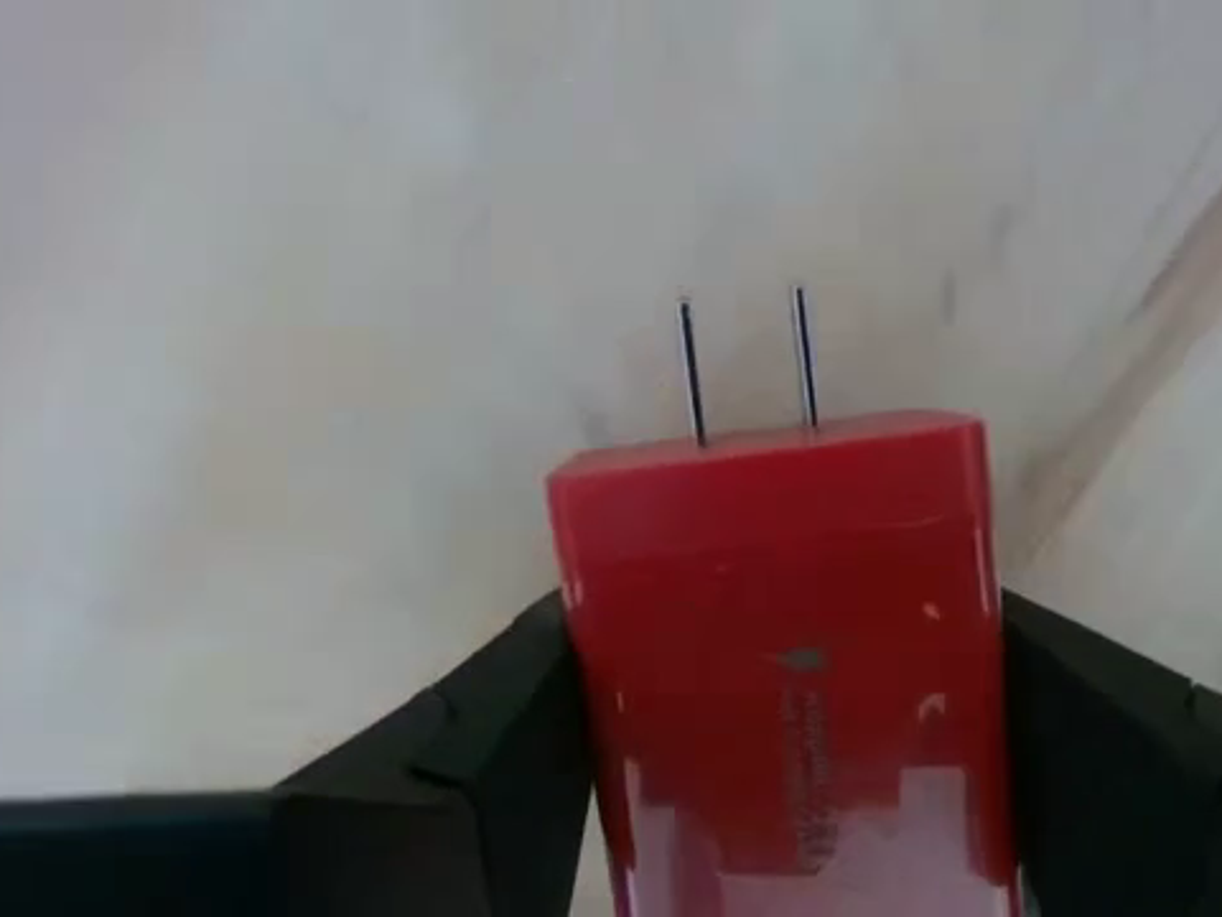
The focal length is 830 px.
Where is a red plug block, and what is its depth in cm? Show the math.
Location: (772, 666)
Endpoints: (589, 694), (1002, 660)
Apparent size = √((1002 − 589)² + (694 − 660)²) = 414 px
Real size ≈ 4.1 cm
Distance = focal length × real size ÷ apparent size = 830 × 4.1 ÷ 414 = 8.2 cm
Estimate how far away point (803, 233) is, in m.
0.123
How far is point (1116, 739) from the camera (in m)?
0.071
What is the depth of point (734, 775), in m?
0.083
